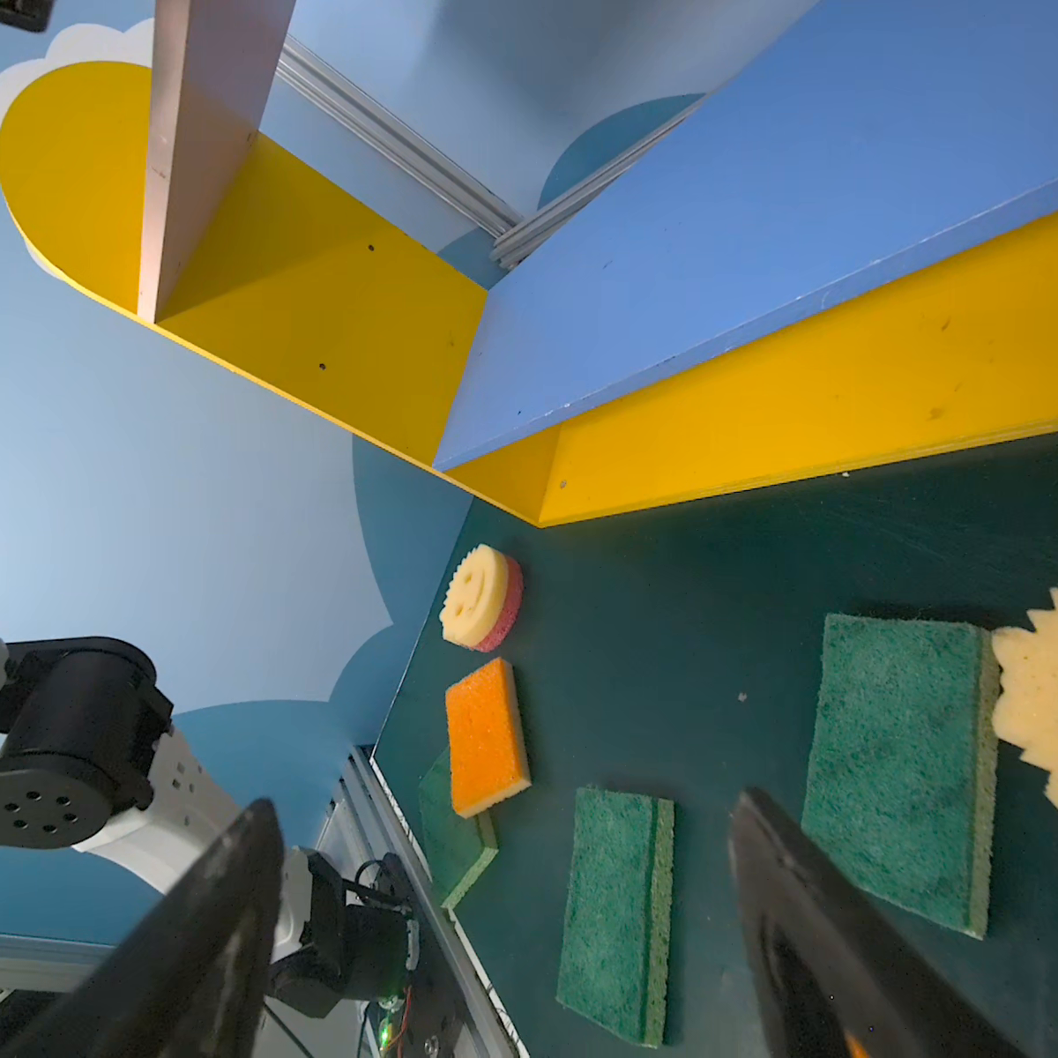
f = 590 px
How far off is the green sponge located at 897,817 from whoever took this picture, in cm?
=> Roughly 25.9 cm from the viewpoint.
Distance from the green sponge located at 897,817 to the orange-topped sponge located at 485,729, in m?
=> It comes to 0.339 m.
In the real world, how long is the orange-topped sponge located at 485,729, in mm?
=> Somewhere around 113 mm.
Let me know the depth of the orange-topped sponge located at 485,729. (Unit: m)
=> The orange-topped sponge located at 485,729 sits about 0.535 m away.
